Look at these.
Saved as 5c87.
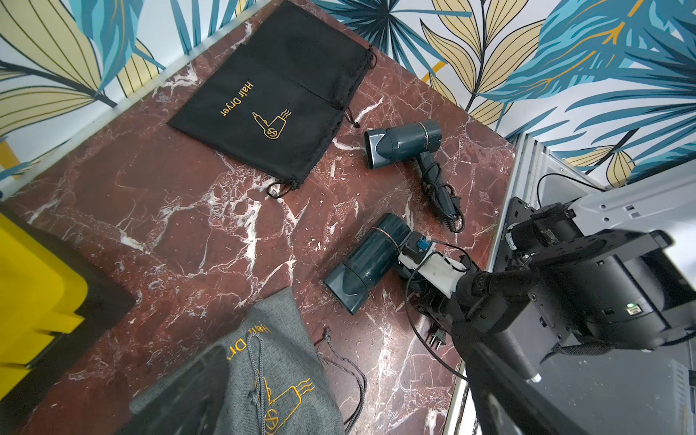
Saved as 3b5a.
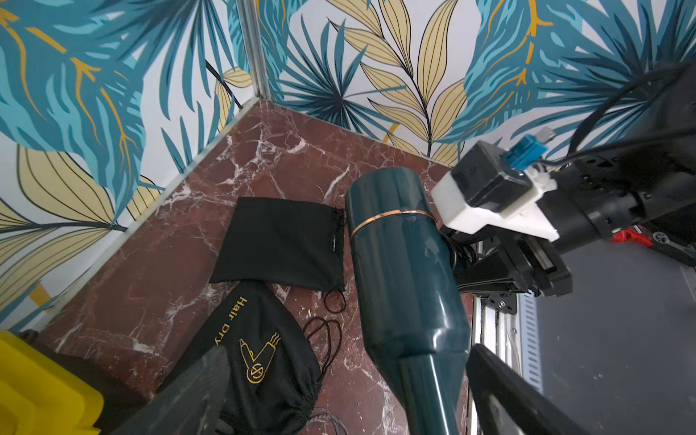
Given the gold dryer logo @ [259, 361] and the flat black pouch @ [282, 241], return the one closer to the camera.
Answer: The gold dryer logo
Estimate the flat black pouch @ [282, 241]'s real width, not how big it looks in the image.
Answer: 24.3 centimetres
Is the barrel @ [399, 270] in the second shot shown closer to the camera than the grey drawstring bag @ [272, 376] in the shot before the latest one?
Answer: Yes
